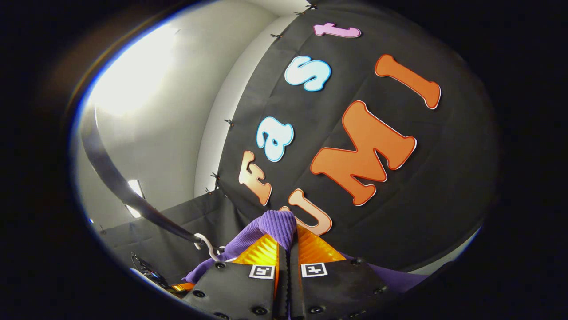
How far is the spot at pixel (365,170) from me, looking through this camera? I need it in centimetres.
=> The camera is 48.6 cm from the spot at pixel (365,170).
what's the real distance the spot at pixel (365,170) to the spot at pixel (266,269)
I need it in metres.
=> That's roughly 0.536 m.
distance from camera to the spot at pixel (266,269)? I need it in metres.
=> About 0.061 m.
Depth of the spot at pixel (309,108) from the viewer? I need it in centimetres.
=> About 58.1 cm from the camera.
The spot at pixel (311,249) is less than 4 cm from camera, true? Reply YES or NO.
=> NO
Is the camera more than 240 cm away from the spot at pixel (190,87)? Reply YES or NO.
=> NO
